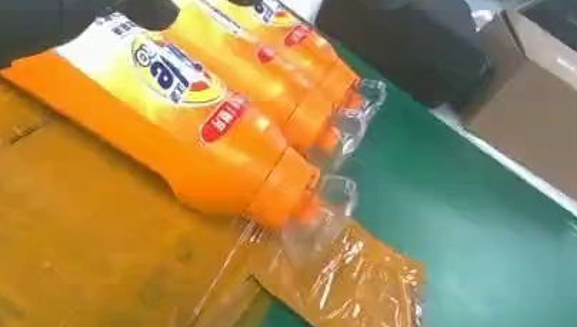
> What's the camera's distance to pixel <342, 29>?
Depth: 0.806 metres.
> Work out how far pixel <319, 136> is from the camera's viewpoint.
0.491 metres from the camera.
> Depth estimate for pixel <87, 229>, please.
About 0.347 metres.
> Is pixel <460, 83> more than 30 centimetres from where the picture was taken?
yep
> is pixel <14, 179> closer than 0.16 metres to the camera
nope
